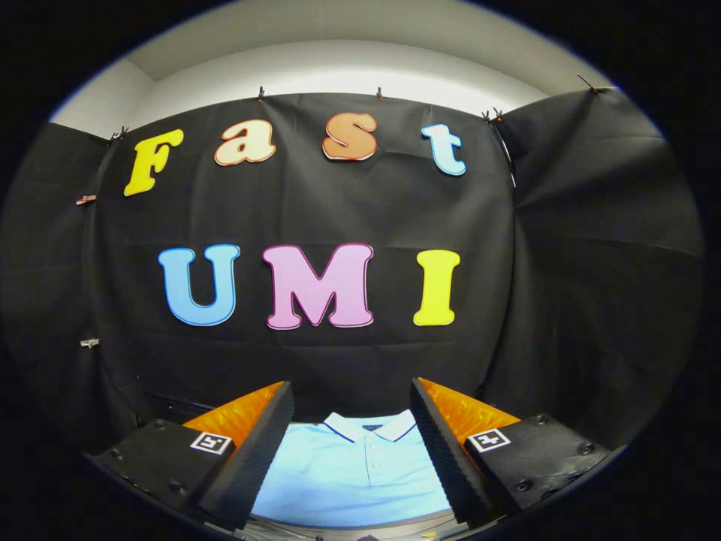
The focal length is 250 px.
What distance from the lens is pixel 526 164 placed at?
0.79 m

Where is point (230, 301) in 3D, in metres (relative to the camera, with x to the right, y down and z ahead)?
(-0.424, 0.114, 0.722)

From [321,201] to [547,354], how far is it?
3.339 ft

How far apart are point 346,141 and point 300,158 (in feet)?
0.64

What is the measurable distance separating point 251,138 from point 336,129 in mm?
335

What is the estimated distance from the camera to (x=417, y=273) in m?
0.82

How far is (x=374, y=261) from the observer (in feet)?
2.64

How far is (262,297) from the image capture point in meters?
0.74

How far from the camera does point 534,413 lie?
0.59m

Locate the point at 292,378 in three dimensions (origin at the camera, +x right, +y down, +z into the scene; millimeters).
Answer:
(-229, 417, 737)

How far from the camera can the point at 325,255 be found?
78.3 cm

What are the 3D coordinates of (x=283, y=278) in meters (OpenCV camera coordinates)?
(-0.245, 0.027, 0.757)

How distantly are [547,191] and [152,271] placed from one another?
1.54 meters

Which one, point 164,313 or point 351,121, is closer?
point 164,313

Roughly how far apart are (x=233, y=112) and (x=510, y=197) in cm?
128.9

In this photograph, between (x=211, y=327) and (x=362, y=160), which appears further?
(x=362, y=160)

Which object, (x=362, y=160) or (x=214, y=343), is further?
(x=362, y=160)

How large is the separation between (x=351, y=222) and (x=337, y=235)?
0.07 m

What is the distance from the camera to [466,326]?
33.14 inches

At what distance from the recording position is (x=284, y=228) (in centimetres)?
76.6

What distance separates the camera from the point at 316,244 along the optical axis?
78.1 cm
